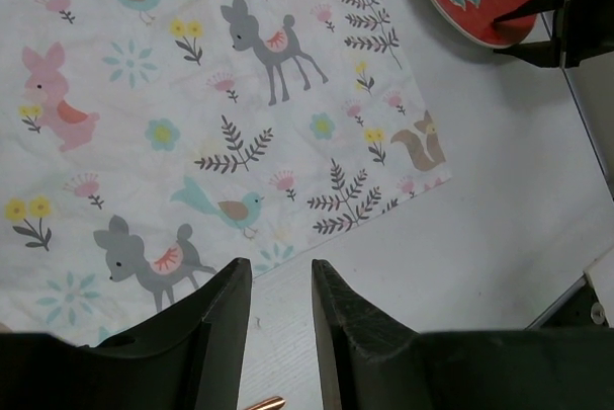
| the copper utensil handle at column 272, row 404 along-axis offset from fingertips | 10 mm |
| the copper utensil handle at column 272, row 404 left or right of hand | Left |
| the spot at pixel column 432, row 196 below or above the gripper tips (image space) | Above |
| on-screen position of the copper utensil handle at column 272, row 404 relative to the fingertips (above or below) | Below |
